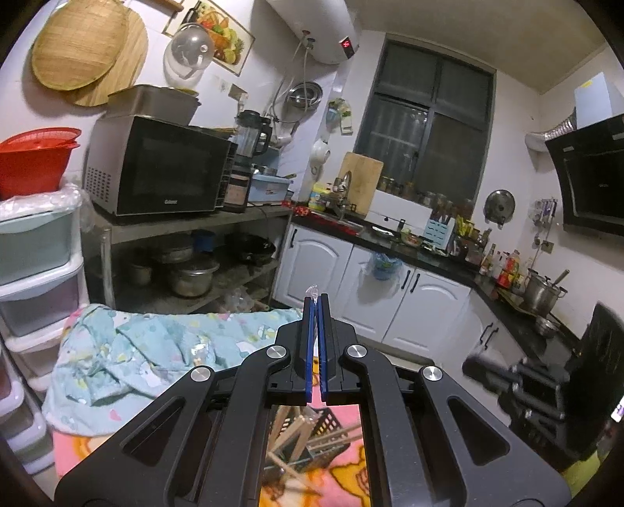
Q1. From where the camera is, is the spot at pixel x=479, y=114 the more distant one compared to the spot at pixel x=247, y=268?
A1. Yep

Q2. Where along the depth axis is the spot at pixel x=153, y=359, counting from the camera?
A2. About 0.37 m

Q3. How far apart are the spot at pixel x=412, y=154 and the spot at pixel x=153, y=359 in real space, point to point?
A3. About 2.19 m

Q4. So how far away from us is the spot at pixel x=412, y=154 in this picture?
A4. About 1.87 m

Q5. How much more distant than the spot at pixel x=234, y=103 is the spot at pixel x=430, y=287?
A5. About 0.21 m

